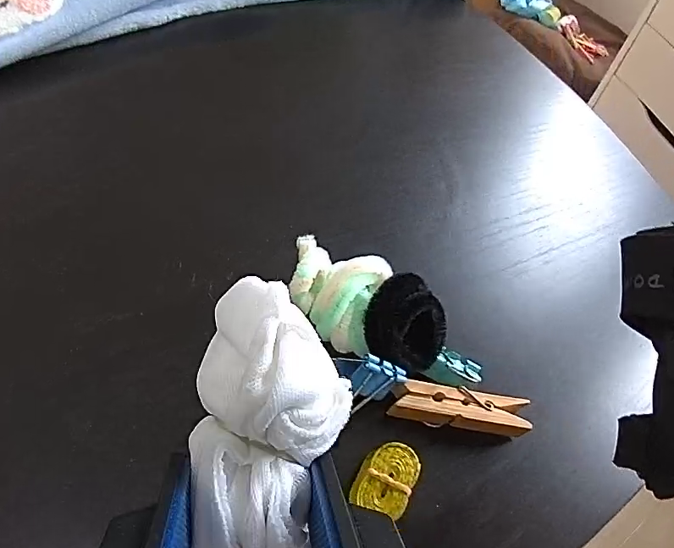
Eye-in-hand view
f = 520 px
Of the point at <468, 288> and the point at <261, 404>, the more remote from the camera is the point at <468, 288>.
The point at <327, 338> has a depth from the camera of 19.4 centimeters.
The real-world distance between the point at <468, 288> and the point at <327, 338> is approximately 8.4 centimeters.
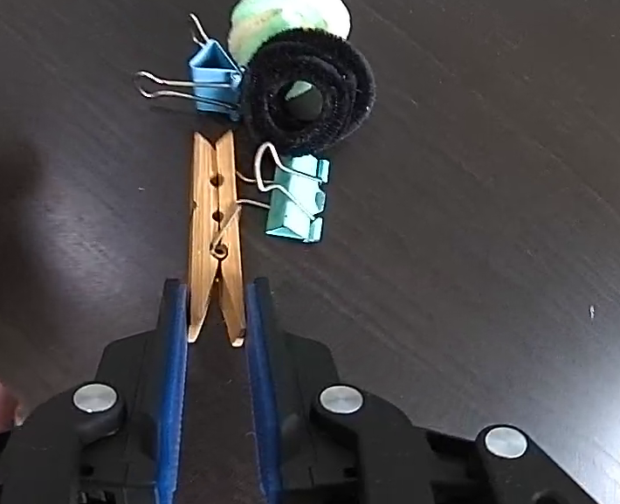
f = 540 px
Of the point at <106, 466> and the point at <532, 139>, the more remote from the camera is the point at <532, 139>.
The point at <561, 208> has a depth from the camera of 18.1 centimeters.
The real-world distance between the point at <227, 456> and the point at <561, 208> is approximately 13.9 centimeters.
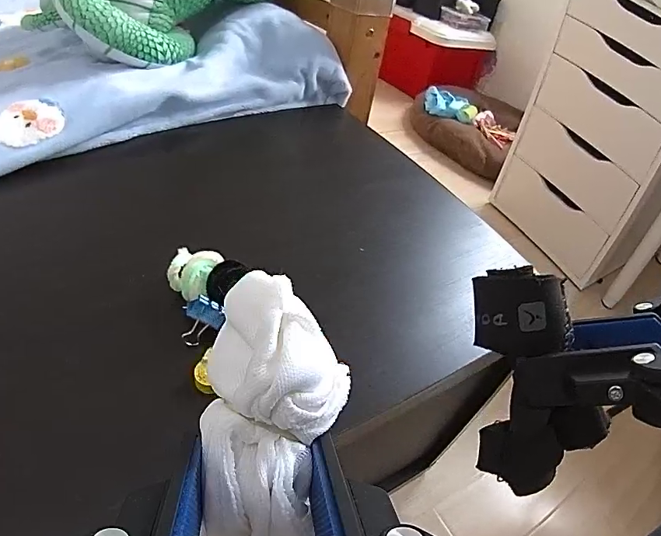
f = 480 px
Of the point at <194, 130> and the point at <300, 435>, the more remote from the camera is the point at <194, 130>.
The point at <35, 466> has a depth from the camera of 21.8 centimeters.
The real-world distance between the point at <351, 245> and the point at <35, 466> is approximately 29.6 centimeters.
